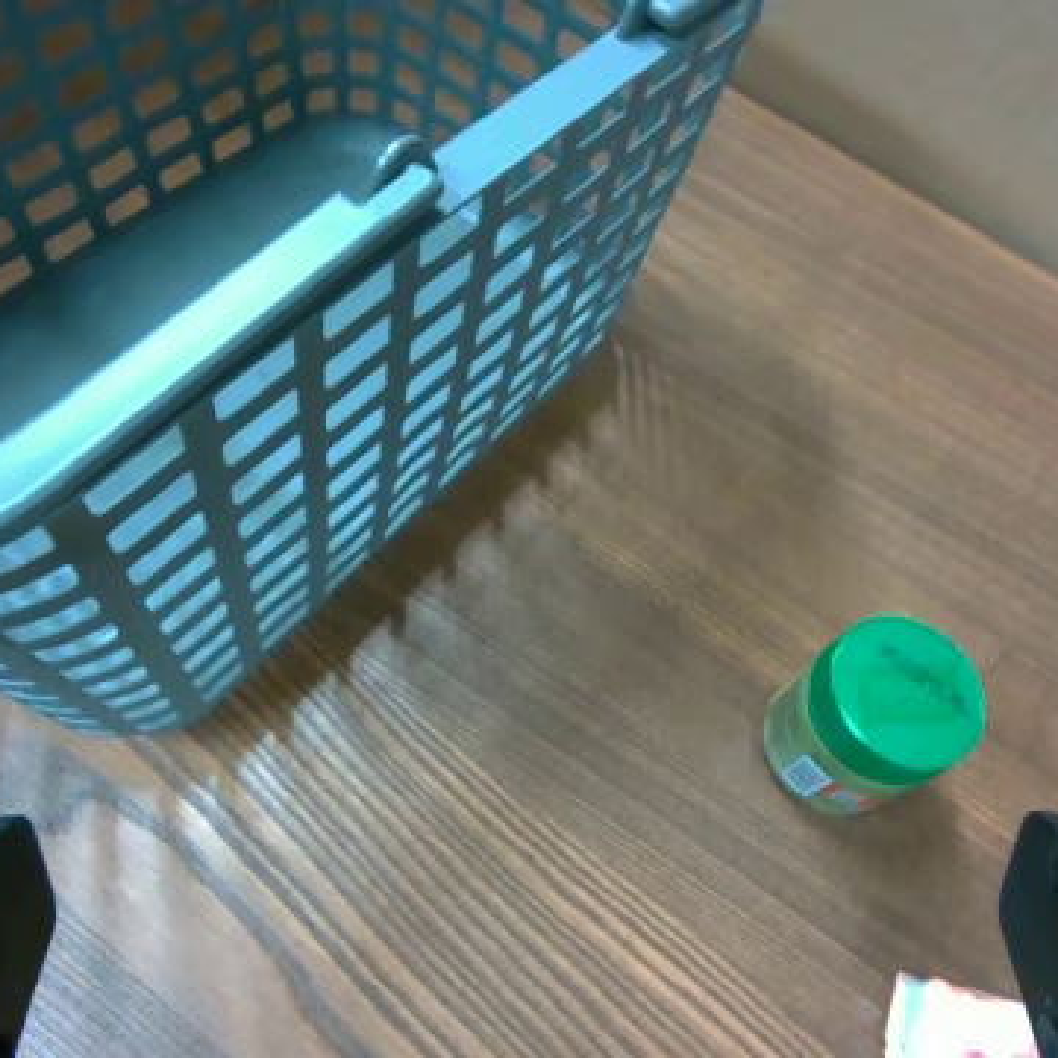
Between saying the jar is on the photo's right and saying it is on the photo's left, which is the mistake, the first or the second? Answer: The second
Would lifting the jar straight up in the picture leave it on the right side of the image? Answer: Yes
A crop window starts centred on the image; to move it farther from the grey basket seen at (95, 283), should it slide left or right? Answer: Right
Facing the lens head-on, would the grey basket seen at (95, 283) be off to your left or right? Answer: Right
